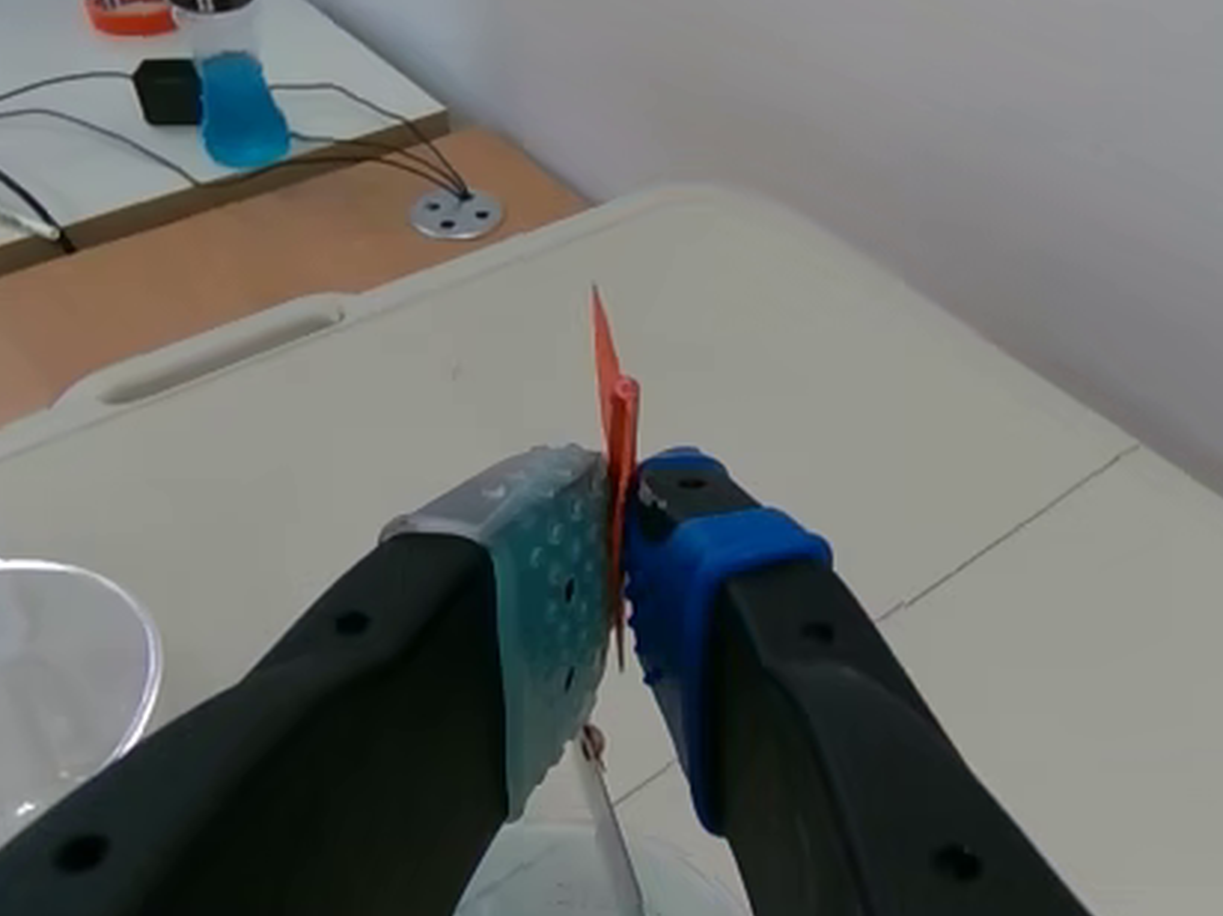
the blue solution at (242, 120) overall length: 9.0 centimeters.
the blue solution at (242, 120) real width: 6.1 centimeters.
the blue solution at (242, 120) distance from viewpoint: 96.3 centimeters.
